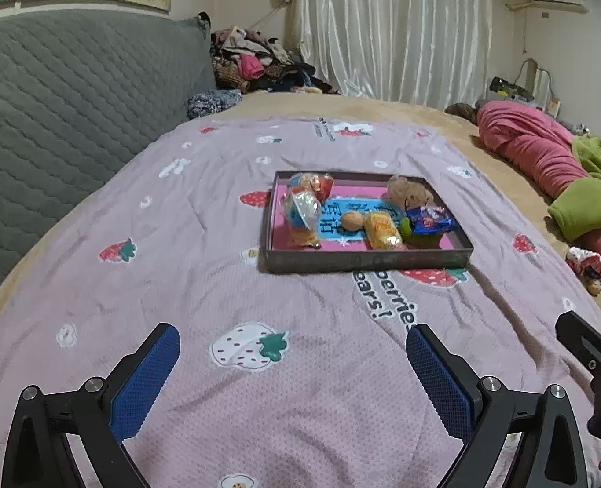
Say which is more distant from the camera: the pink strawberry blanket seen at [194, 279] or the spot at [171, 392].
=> pink strawberry blanket seen at [194, 279]
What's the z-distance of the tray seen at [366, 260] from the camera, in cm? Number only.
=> 35.1
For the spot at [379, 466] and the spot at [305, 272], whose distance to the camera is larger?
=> spot at [305, 272]
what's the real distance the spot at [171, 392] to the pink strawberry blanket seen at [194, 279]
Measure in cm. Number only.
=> 15.2
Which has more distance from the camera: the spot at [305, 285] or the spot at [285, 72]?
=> spot at [285, 72]
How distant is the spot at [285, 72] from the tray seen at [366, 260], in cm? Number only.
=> 181.7
